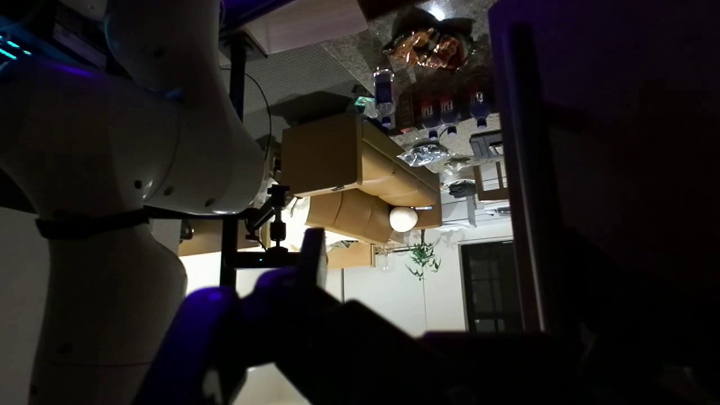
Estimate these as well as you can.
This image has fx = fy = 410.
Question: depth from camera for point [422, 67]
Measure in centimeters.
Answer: 131.5 centimeters

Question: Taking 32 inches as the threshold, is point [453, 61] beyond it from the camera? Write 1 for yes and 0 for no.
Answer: 1

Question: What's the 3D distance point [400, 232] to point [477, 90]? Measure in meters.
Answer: 3.871 meters

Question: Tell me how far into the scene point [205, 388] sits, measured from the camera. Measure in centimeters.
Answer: 7.9 centimeters

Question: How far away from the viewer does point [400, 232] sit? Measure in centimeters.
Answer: 515.0 centimeters

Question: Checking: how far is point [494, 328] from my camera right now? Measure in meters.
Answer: 4.939 meters

